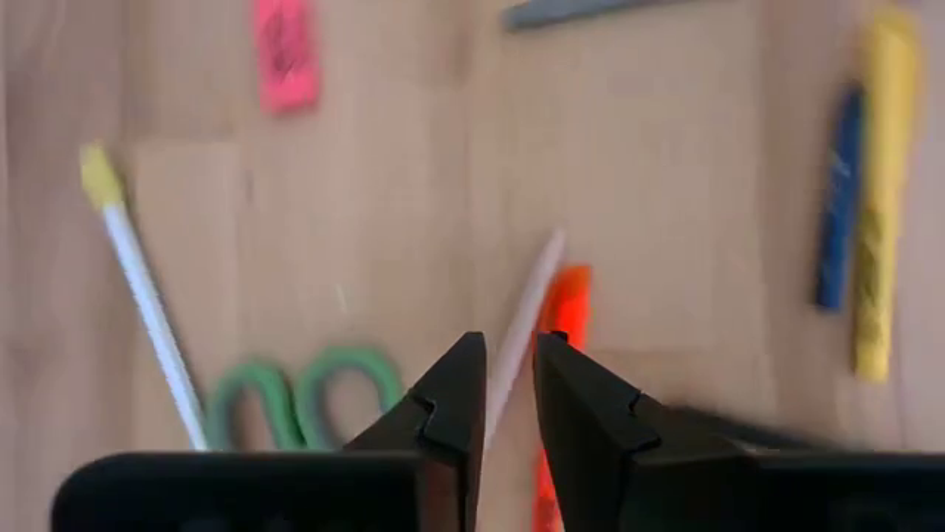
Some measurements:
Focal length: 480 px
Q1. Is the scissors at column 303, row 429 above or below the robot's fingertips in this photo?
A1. below

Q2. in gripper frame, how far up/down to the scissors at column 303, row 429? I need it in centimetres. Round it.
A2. 6 centimetres down

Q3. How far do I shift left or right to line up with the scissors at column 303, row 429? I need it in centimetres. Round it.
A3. 7 centimetres left

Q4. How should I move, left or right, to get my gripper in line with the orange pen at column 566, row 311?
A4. right

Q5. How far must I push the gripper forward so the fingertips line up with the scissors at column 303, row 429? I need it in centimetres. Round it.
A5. 5 centimetres

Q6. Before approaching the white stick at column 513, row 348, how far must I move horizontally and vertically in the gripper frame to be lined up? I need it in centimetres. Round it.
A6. 1 centimetre right and 4 centimetres down

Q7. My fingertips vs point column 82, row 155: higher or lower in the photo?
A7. lower

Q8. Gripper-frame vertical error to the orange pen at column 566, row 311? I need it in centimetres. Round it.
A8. 2 centimetres down

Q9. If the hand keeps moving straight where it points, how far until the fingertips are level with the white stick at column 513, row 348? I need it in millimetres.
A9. 65 millimetres

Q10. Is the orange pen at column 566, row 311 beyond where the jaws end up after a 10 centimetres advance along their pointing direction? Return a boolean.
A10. false

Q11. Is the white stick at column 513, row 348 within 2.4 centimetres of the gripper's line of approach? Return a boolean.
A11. false

